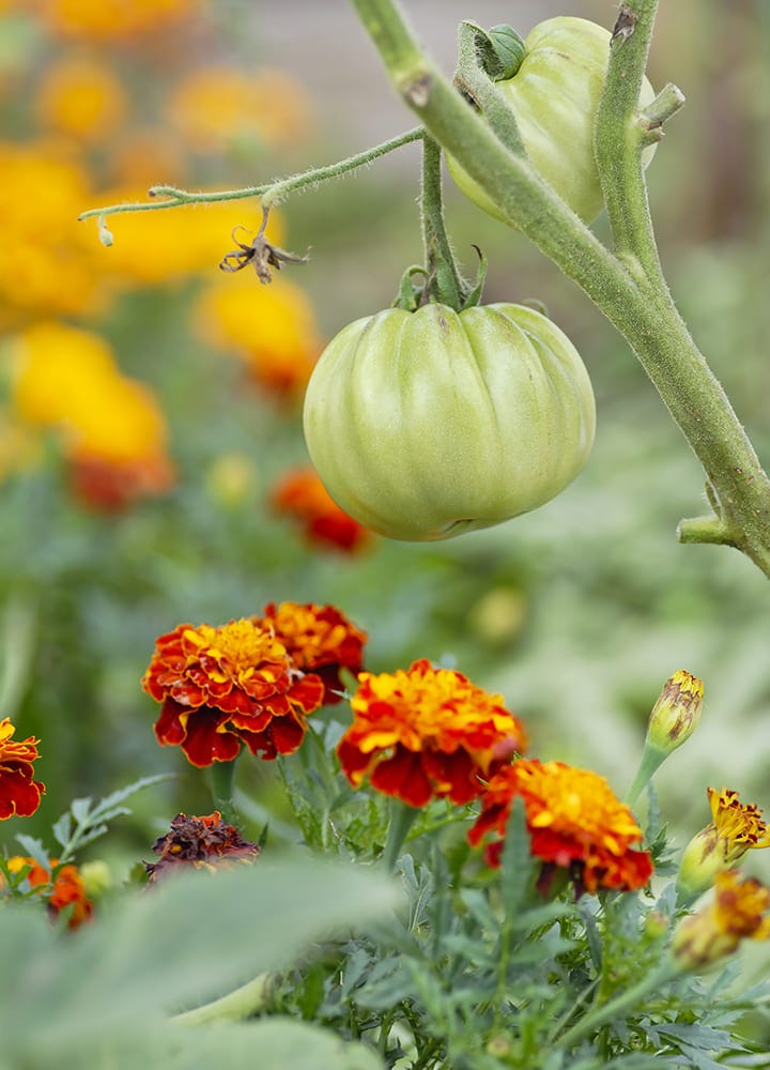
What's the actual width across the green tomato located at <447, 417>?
7.8 cm
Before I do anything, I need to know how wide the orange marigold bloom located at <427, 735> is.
4.4 cm
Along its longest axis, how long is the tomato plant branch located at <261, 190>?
9.1 cm
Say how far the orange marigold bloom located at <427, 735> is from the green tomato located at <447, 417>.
8.8 cm
